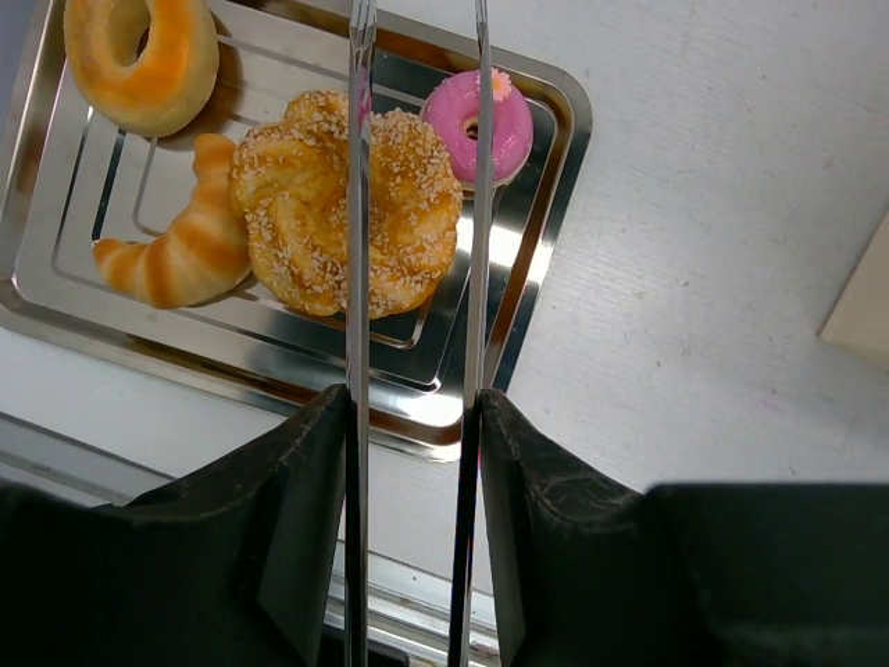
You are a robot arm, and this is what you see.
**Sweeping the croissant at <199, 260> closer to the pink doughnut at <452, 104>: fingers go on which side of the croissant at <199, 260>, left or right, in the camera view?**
Left.

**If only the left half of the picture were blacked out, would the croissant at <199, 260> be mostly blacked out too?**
Yes.

